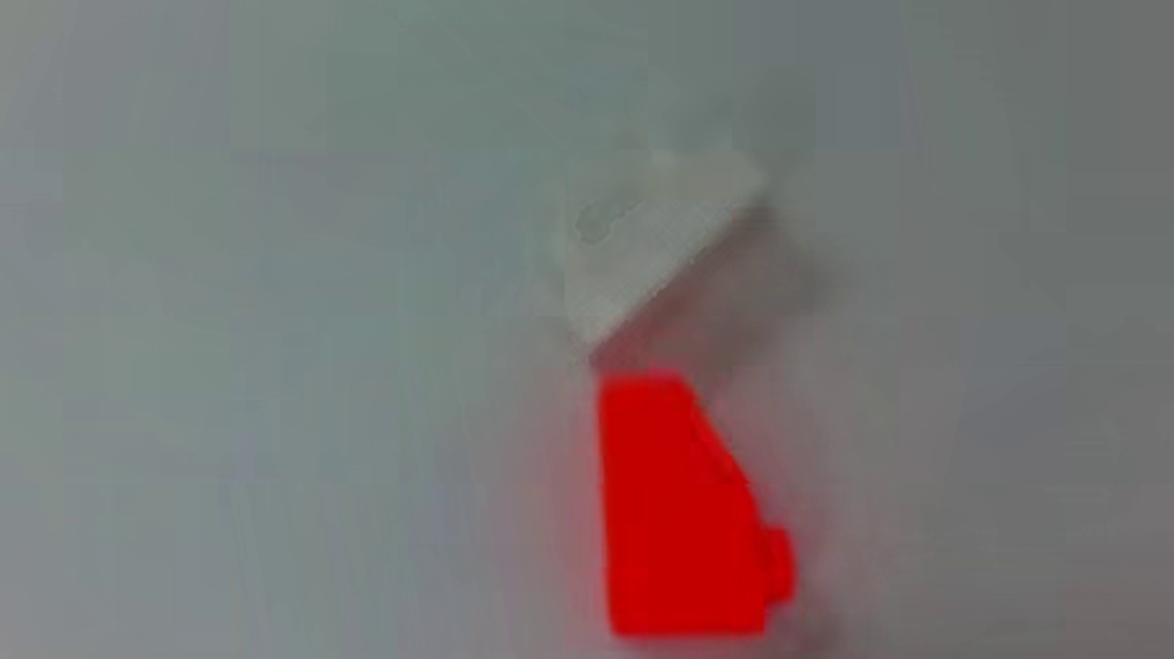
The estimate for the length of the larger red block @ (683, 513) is 32 mm.
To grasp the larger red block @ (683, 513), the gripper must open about 20 mm.
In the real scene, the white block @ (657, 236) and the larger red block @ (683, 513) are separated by 37 mm, point to point.
